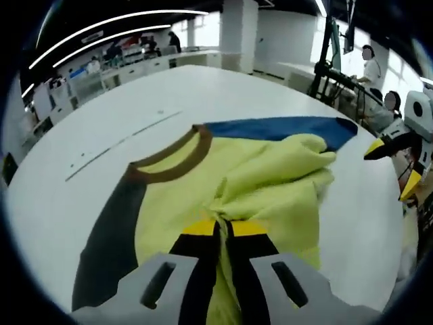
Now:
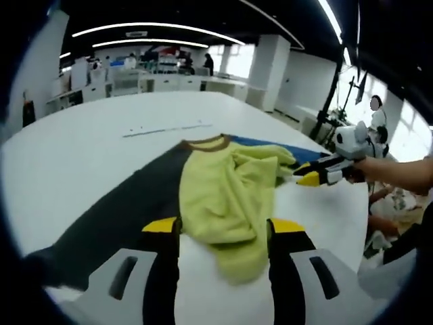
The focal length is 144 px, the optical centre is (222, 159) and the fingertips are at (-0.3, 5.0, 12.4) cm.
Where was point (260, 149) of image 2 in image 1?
[273, 153]
